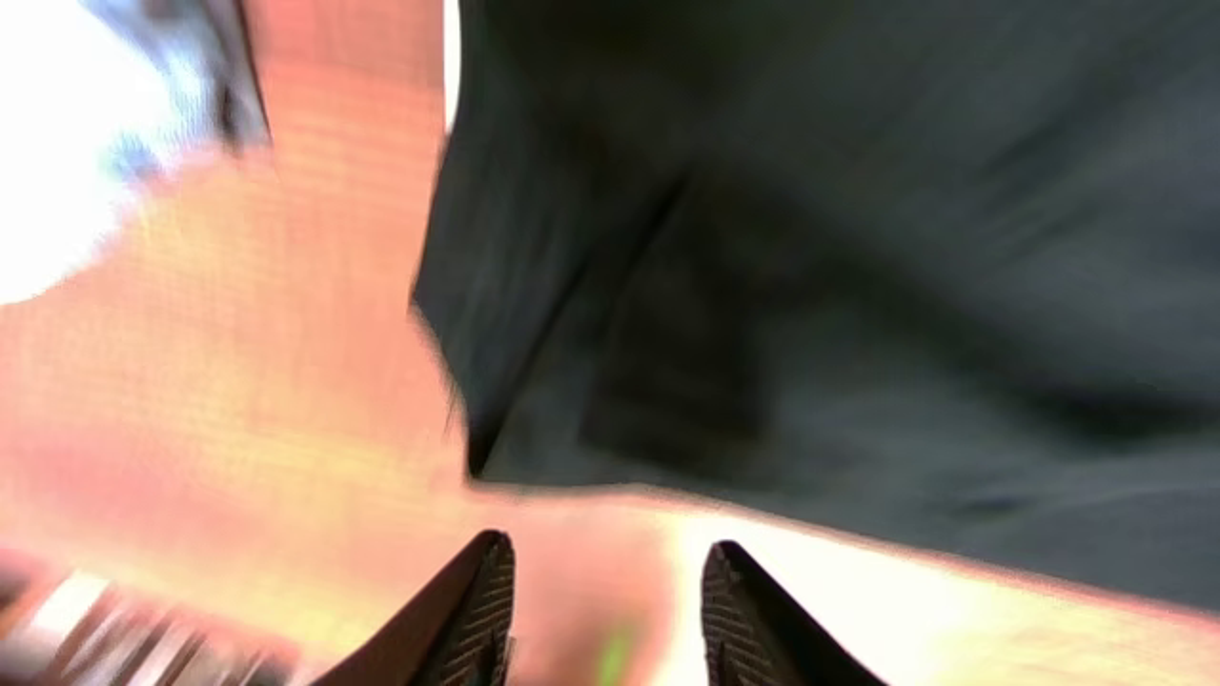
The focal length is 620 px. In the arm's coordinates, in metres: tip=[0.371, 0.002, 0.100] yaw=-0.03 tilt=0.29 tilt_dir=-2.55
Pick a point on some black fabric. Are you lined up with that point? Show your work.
Black fabric: pixel (820, 282)
Going straight down, the gripper lands at: (695, 257)
Gap right in the picture ≈ 0.036 m
Gap up in the picture ≈ -0.003 m
Picture right, in the arm's axes = (cos(yaw), sin(yaw)) = (cos(-0.03), sin(-0.03)) = (1.000, -0.030)
Picture up, in the arm's axes = (-sin(yaw), cos(yaw)) = (0.030, 1.000)
Move = gap right · picture right + gap up · picture up = 0.036 · (1.000, -0.030) + (-0.003) · (0.030, 1.000) = (0.036, -0.004) m
New position = tip + move = (0.371, 0.002) + (0.036, -0.004) = (0.407, -0.002) m
Length of the move = √(0.036² + (-0.004)²) = 0.036 m
Lined up (within 0.02 m)? 0.036 ≥ 0.02, so no
